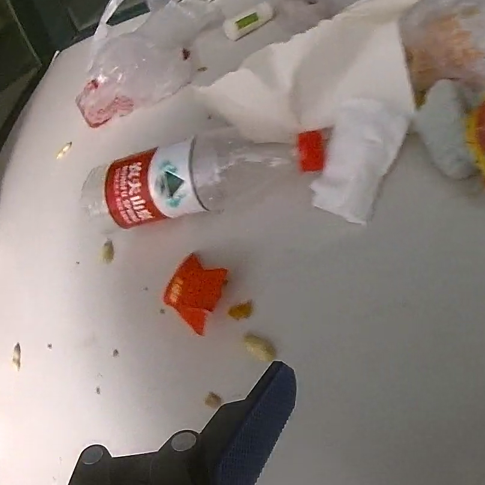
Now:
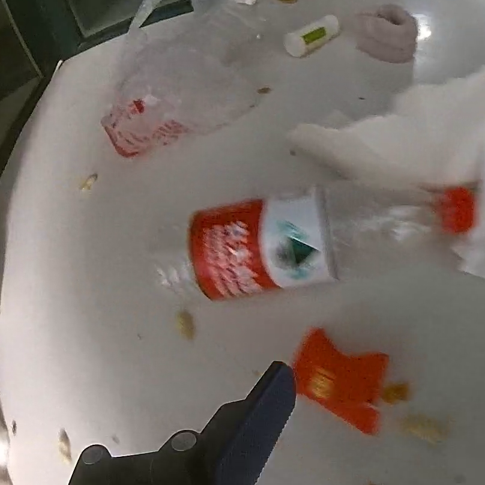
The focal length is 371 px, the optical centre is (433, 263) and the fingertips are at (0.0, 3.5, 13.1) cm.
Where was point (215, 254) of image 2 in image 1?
[120, 188]
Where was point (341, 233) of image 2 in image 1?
[204, 168]
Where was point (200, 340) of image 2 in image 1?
[114, 263]
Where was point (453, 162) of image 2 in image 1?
[310, 109]
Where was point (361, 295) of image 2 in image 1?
[233, 226]
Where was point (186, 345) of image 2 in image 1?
[105, 267]
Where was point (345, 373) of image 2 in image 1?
[191, 280]
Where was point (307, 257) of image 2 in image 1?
[178, 188]
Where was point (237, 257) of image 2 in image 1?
[133, 189]
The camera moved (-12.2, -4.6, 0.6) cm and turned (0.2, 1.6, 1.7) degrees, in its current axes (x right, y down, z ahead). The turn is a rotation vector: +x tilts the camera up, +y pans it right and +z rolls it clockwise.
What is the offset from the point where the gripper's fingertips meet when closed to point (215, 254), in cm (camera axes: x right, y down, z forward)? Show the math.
Same point in image 1: (120, 188)
Lens distortion: too large to triangulate
Depth by eye: about 19.6 cm
Right of the camera: about -13.2 cm
Down from the camera: about -0.5 cm
Offset = (right, down, depth) - fingertips = (-13.2, -0.5, 19.6) - (0.0, 3.5, 13.1) = (-13.2, -4.0, 6.5) cm
Between the fingers? no
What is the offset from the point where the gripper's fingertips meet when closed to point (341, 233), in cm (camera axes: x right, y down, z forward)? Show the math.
Same point in image 1: (204, 168)
Lens distortion: too large to triangulate
Depth by eye: about 21.7 cm
Right of the camera: about -5.6 cm
Down from the camera: about -1.8 cm
Offset = (right, down, depth) - fingertips = (-5.6, -1.8, 21.7) - (0.0, 3.5, 13.1) = (-5.6, -5.3, 8.6) cm
Between the fingers? no
